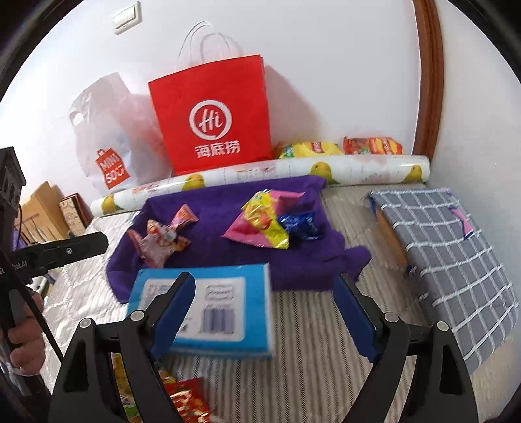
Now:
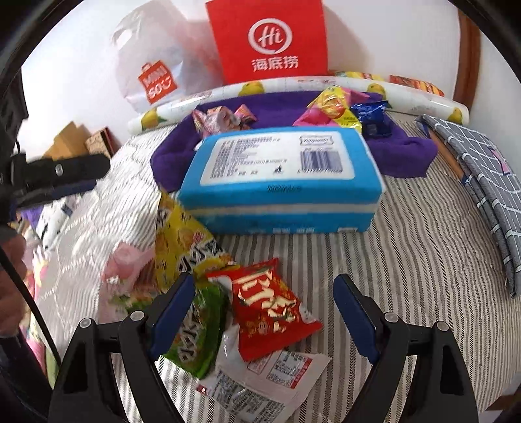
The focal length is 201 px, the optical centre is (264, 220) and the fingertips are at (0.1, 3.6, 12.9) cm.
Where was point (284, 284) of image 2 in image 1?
[199, 401]
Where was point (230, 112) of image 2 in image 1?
[163, 231]
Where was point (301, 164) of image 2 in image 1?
[201, 324]
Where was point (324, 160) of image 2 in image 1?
[220, 320]
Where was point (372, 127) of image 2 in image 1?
[302, 234]
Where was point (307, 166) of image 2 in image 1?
[206, 327]
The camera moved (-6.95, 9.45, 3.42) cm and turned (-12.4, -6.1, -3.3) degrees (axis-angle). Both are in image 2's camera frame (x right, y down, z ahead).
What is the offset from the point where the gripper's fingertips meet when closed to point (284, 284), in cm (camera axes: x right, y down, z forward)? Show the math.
In image 1: (199, 401)
Lens distortion: too large to triangulate
Depth: about 13.0 cm
Right of the camera: about 1.4 cm
Down from the camera: about 4.3 cm
From the fingertips = (right, down, depth) - fingertips = (1.4, 4.3, 13.0) - (0.1, 3.6, 12.9) = (1.3, 0.7, 0.1) cm
Would closing now pinch that exact spot? yes
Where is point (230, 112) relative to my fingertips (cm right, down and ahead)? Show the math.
In image 1: (163, 231)
Lens distortion: too large to triangulate
Depth: about 23.7 cm
Right of the camera: about -4.6 cm
Down from the camera: about -14.5 cm
From the fingertips = (right, down, depth) - fingertips = (-4.6, -14.5, 23.7) - (0.1, 3.6, 12.9) = (-4.7, -18.1, 10.8) cm
Would closing now pinch that exact spot? no
